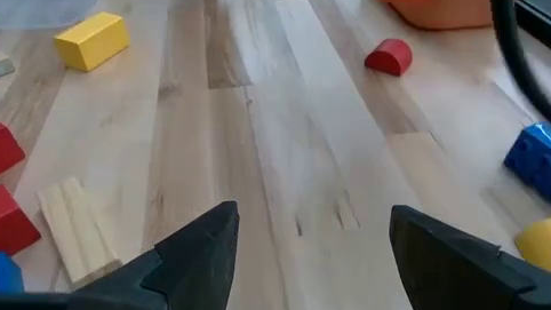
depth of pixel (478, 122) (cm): 29.8
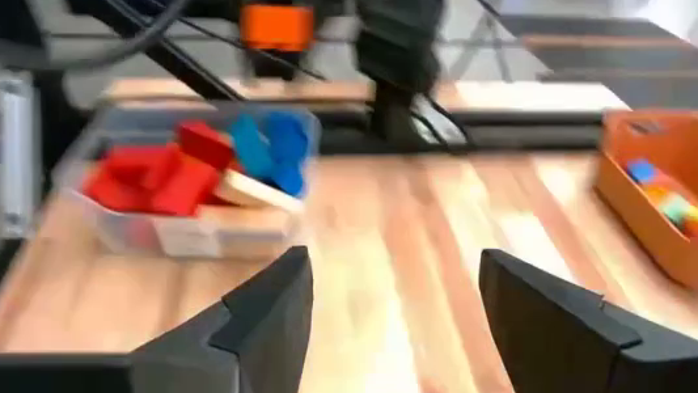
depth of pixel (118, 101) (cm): 52.1
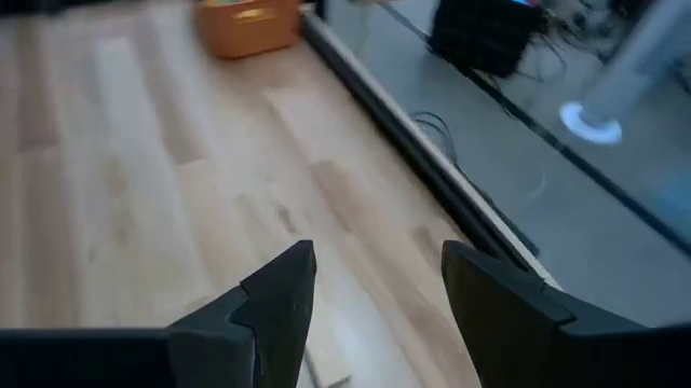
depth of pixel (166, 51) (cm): 47.4
